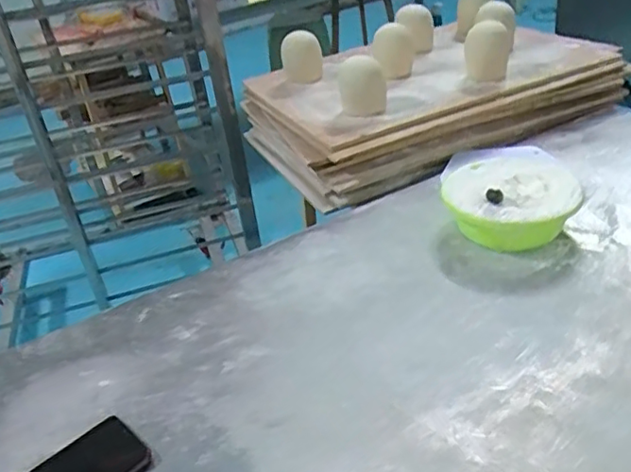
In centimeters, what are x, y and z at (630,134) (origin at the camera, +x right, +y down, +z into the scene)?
(52.4, -16.9, 100.7)

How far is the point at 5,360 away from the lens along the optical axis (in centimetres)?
72.3

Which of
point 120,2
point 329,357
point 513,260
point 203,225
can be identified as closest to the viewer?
point 329,357

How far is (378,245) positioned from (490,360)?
0.24 m

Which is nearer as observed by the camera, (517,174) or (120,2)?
(517,174)

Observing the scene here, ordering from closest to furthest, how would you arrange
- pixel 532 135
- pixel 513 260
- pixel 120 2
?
pixel 513 260 → pixel 532 135 → pixel 120 2

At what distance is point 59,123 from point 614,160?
211.0 centimetres

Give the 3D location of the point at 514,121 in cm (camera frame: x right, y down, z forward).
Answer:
(34.5, -19.9, 105.2)

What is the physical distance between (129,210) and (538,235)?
6.200 feet

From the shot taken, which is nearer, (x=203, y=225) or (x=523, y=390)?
(x=523, y=390)

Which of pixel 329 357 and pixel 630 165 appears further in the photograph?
pixel 630 165

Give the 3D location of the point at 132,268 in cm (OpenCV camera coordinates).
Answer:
(-53.8, 9.6, 178.5)

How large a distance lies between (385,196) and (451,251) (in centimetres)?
19.2

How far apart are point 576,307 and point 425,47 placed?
0.69 m

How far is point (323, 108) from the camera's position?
3.481 ft

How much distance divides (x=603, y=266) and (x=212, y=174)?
1.84 meters

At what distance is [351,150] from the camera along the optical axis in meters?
0.97

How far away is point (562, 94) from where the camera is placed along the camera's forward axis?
1072 millimetres

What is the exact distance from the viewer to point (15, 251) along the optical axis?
219.0 centimetres

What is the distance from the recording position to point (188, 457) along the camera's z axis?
563 millimetres

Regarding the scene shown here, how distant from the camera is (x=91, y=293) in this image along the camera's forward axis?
1.79 meters

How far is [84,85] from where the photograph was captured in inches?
91.21

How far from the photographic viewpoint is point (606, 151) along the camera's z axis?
979 mm
